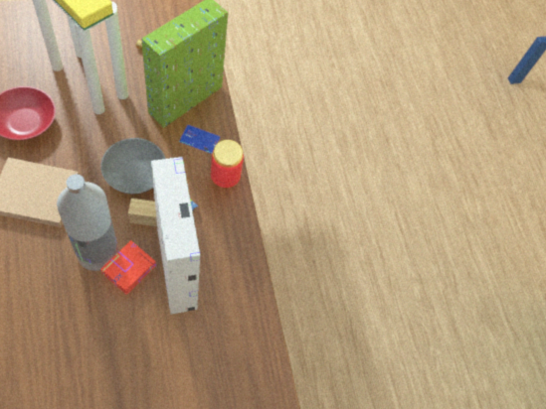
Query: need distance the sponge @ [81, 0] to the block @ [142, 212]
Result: Looks like 0.45 m.
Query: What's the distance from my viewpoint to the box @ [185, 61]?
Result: 1.37 m.
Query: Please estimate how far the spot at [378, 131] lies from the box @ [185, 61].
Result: Roughly 1.22 m.
